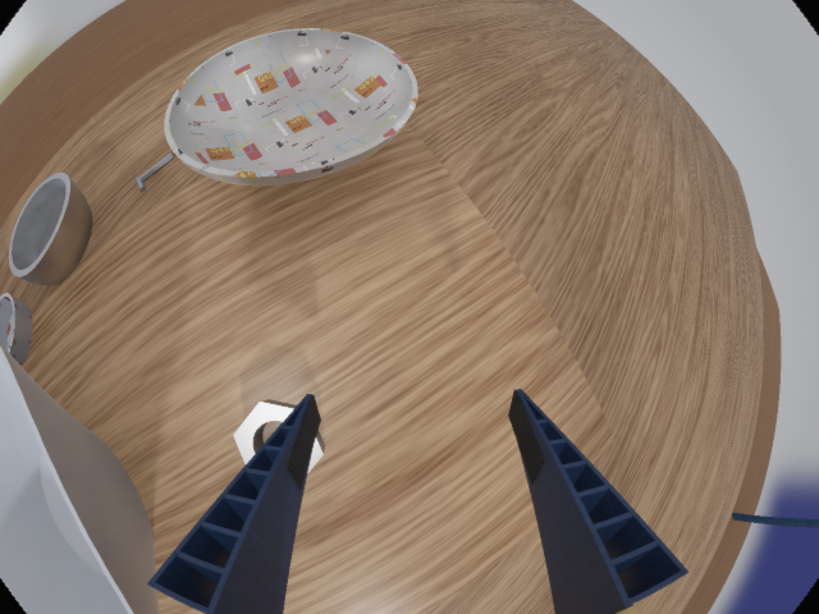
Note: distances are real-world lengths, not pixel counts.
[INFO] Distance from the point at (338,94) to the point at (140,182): 0.166 metres
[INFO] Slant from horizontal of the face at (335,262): 0°
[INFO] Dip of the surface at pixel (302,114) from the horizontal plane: 0°
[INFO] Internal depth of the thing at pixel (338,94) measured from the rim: 0.038 metres
